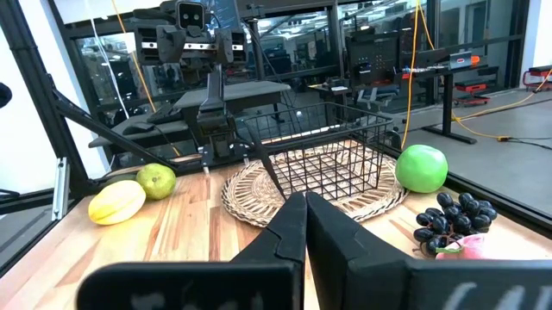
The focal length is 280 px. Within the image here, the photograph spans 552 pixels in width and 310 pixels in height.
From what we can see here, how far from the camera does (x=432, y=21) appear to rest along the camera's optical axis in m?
3.701

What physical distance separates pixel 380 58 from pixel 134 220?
2310mm

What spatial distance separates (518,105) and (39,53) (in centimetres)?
478.4

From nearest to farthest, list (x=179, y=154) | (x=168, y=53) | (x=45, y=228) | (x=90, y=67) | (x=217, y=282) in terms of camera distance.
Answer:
(x=217, y=282)
(x=168, y=53)
(x=45, y=228)
(x=179, y=154)
(x=90, y=67)

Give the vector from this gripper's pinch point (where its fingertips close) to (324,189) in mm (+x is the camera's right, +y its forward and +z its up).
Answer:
(71, 419, -45)

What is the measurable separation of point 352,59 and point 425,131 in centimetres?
161.8

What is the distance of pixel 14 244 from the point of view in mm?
506

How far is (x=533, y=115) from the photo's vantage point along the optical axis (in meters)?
3.255

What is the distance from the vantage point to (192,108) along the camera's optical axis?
3.392ft

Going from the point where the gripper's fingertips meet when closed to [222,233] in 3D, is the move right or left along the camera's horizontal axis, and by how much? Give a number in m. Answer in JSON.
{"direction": "left", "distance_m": 0.104}

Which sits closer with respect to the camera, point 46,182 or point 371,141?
point 371,141

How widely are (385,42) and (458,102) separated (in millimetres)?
2380

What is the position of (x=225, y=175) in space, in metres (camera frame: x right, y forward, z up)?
(-0.137, 0.686, -0.049)

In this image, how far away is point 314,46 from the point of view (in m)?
3.609

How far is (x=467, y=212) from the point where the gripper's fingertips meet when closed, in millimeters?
330

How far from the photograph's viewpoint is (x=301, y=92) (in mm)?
3716

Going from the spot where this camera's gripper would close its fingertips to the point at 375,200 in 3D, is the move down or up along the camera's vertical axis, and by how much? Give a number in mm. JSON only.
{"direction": "down", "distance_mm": 56}

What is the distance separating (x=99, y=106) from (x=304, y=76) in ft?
8.691

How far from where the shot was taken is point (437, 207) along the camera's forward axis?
426 mm

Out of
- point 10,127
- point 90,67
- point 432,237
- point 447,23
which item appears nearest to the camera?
point 432,237

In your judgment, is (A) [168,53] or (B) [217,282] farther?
(A) [168,53]

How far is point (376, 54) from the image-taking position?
2313 mm

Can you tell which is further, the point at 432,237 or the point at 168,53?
the point at 168,53

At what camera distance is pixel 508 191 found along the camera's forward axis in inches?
75.71

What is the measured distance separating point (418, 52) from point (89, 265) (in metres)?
2.812

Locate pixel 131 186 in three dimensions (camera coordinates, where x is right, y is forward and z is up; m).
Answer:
(-0.294, 0.544, -0.061)

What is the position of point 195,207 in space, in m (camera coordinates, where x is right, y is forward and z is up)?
(-0.169, 0.547, -0.101)
